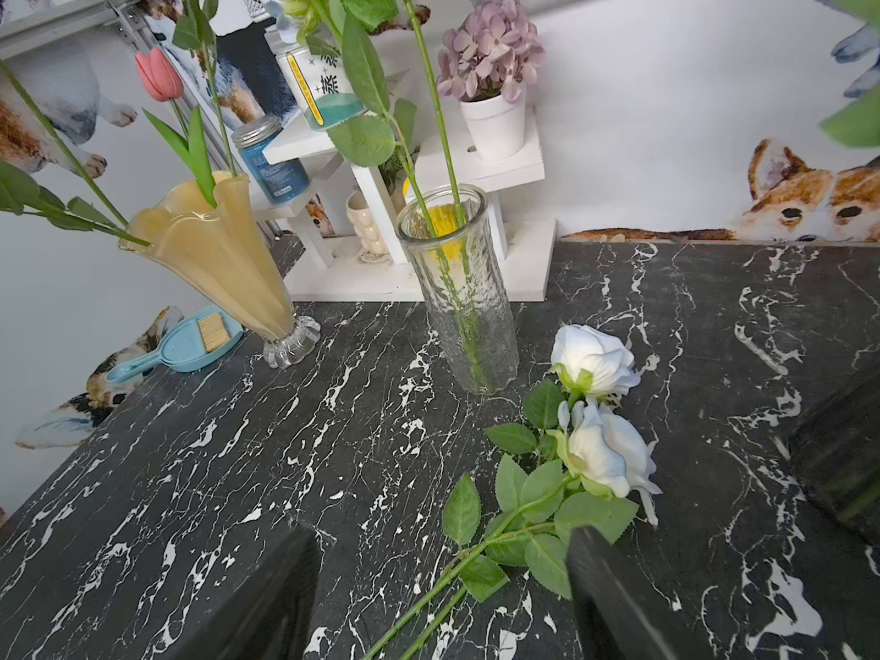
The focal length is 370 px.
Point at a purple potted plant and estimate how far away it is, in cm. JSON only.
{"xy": [490, 58], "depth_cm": 32.4}
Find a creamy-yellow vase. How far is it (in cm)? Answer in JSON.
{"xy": [208, 241], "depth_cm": 39.8}
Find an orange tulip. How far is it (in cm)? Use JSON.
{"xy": [160, 78], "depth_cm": 40.6}
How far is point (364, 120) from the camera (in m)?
0.28
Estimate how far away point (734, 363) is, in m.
0.35
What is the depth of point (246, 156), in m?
0.47
